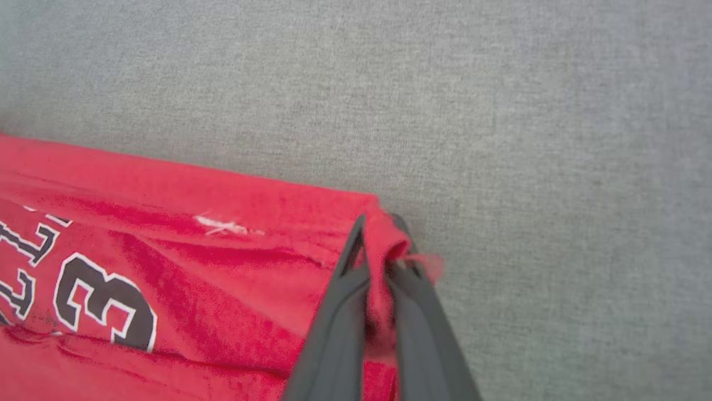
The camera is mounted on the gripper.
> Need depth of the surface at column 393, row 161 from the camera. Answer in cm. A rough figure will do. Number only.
18
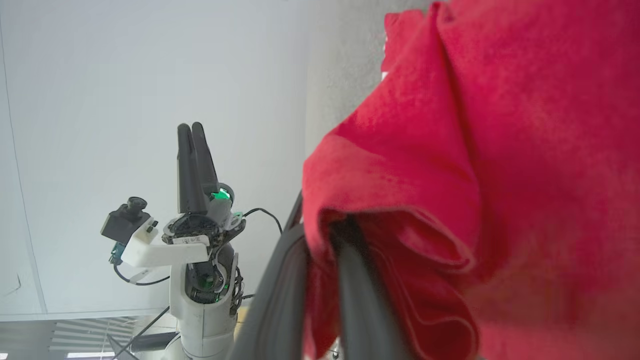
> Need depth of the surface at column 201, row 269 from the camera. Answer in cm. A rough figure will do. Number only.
28
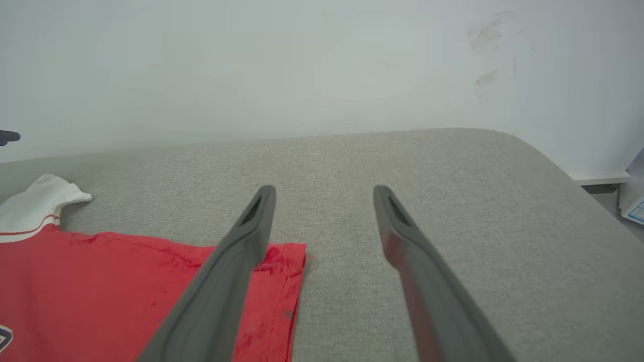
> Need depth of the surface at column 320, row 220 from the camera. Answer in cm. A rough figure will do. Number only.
25
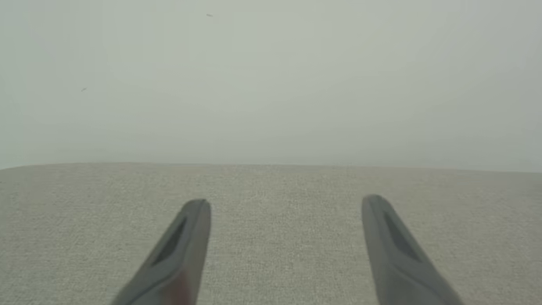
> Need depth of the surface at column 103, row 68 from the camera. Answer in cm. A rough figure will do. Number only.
65
